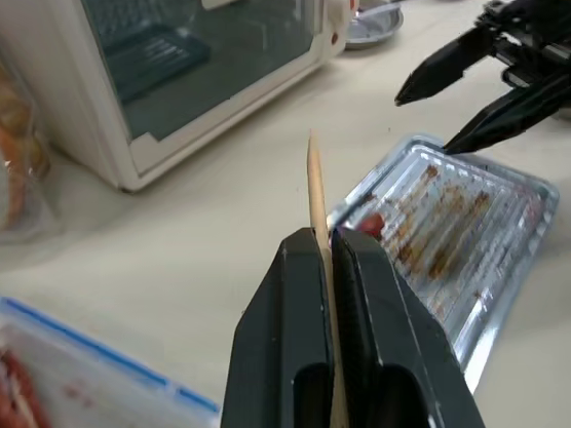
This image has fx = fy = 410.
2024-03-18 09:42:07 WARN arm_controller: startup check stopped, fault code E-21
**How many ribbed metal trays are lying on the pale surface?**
One

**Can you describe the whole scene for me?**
A black gripper holds a pointed wooden stick above a pale countertop. Beside it is a stained, ribbed metal tray with a bit of something red on it, and another dark gripper reaches in from the upper right. A white appliance with a glass door stands behind, with clear plastic bags along the left side.

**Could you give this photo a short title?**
Gripper at a kitchen counter

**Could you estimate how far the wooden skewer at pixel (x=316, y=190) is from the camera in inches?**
roughly 4.7 inches

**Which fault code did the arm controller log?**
The arm controller logged fault code E-21.

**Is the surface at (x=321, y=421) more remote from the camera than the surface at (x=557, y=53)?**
no

